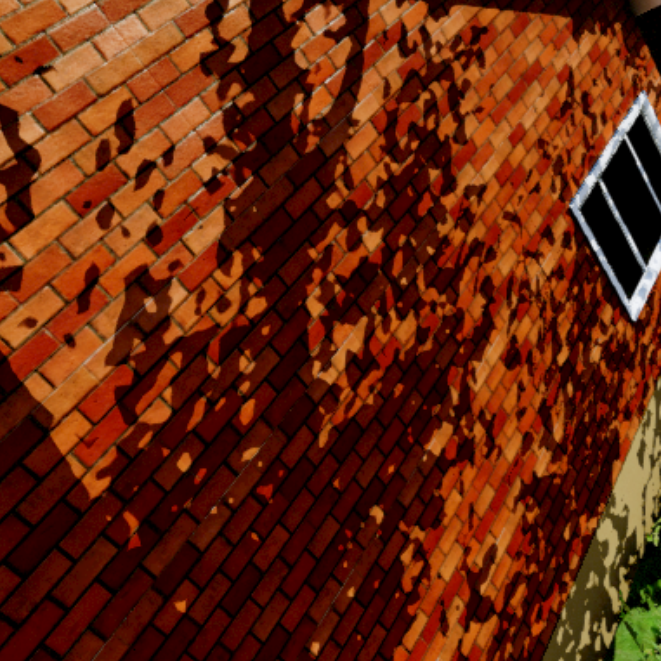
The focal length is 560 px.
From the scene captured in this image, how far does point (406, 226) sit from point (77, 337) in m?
2.24

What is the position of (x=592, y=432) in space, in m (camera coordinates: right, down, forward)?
(2.26, 0.87, 5.01)

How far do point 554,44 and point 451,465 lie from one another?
3.78 metres

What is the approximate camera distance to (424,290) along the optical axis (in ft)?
12.7

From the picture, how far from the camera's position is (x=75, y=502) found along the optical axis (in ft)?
8.22

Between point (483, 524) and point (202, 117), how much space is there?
333cm

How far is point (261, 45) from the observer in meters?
3.14

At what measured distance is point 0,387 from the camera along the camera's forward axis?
7.65 ft

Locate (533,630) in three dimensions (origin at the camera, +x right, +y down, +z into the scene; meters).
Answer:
(1.52, 2.26, 4.42)

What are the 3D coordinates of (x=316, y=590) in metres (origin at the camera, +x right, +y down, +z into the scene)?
(-0.09, 1.48, 3.27)

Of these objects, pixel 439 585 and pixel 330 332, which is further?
pixel 439 585

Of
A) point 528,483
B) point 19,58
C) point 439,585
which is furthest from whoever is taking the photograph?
point 528,483

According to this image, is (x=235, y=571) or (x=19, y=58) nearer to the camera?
(x=19, y=58)

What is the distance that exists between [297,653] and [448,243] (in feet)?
9.06

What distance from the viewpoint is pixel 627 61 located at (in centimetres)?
567

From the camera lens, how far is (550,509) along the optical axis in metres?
4.61

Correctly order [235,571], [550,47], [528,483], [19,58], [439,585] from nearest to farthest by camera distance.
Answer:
[19,58]
[235,571]
[439,585]
[528,483]
[550,47]

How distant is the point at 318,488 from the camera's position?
3.29m

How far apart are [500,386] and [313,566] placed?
197 cm

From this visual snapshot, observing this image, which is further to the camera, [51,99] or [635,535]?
[635,535]

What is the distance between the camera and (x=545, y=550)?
4.55 meters

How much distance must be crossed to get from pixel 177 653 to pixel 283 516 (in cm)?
82

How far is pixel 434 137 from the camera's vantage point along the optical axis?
3.97 m
